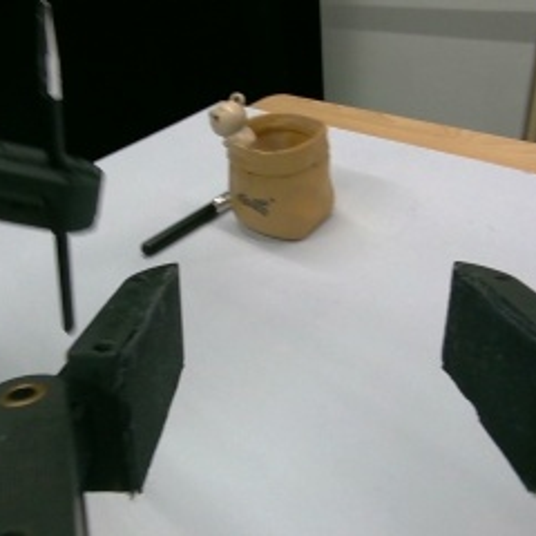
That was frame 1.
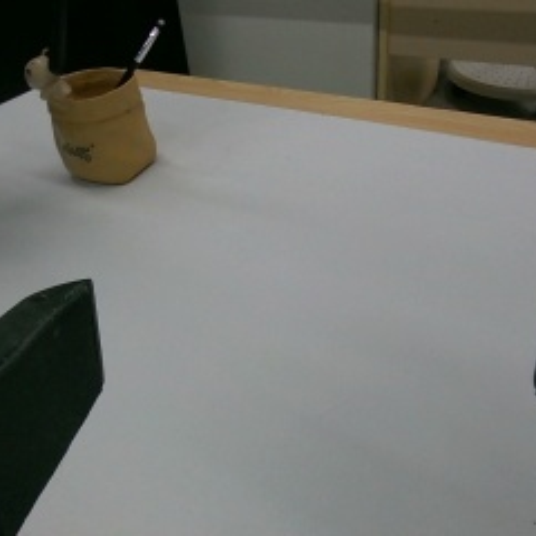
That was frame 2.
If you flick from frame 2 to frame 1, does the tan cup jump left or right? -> right
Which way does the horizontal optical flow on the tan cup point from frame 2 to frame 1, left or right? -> right
